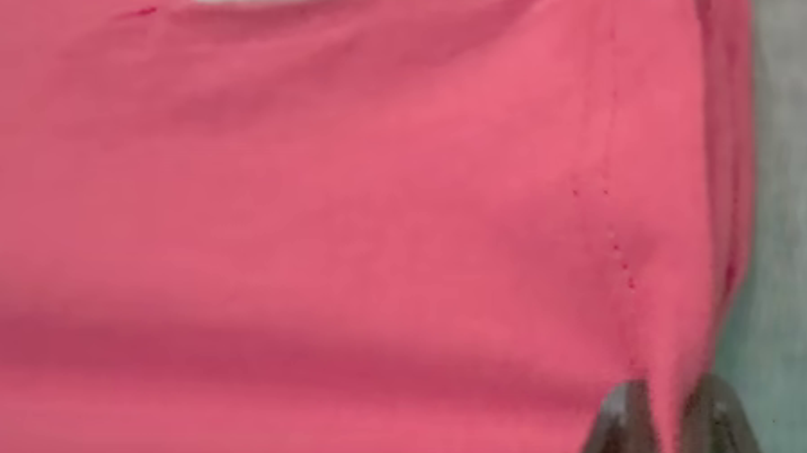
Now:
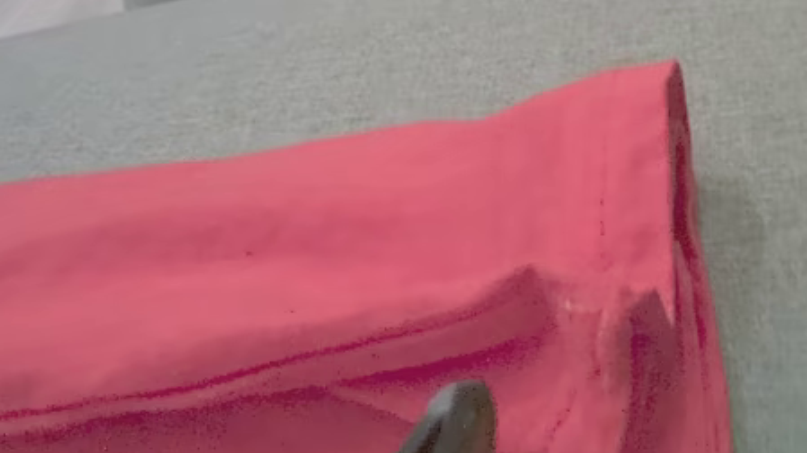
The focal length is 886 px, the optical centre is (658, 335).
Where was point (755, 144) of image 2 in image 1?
out of view
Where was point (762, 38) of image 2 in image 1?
out of view
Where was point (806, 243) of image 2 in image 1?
out of view
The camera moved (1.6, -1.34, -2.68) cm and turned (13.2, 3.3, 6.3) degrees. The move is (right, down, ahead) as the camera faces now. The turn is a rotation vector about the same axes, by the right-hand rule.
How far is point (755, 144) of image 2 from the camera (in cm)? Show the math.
Same point in image 1: out of view, so can't triangulate
Depth by eye ≈ 20.1 cm
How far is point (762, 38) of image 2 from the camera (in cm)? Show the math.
Same point in image 1: out of view, so can't triangulate
Depth by eye ≈ 23.1 cm
